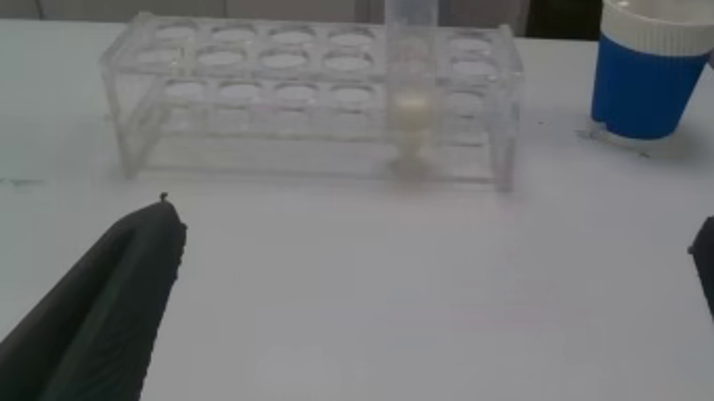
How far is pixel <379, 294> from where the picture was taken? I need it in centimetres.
33.6 centimetres
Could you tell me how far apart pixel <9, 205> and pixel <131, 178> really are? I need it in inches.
2.7 inches
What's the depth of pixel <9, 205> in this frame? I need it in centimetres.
39.8 centimetres
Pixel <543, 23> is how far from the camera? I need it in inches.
96.5 inches
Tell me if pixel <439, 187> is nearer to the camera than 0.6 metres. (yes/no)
yes
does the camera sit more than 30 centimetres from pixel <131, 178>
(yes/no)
yes
